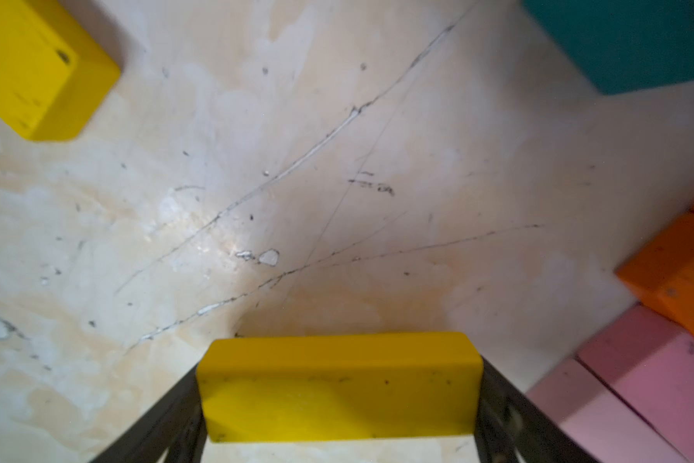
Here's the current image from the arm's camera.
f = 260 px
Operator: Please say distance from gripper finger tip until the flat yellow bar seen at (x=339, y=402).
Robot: 1.2 cm.
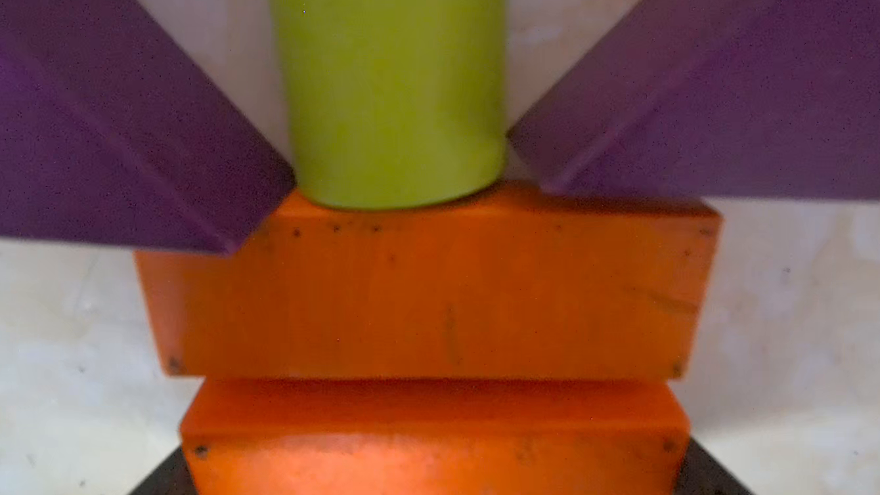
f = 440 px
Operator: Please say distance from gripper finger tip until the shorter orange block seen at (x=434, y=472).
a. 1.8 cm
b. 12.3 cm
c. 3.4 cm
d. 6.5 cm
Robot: a
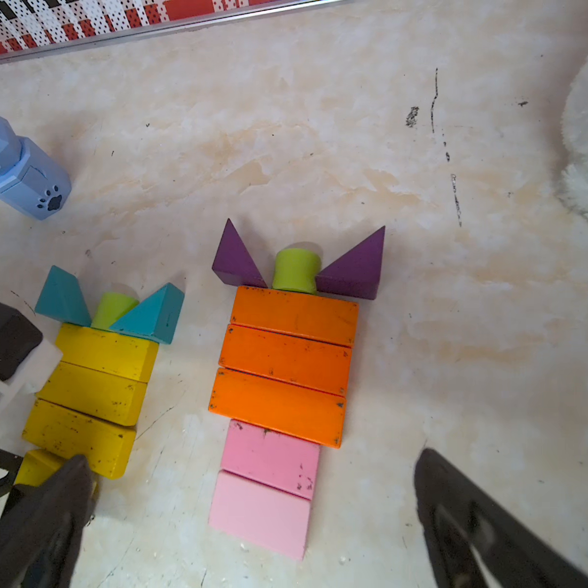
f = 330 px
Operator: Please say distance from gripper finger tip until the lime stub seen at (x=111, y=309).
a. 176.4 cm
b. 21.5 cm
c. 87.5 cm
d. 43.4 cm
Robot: b
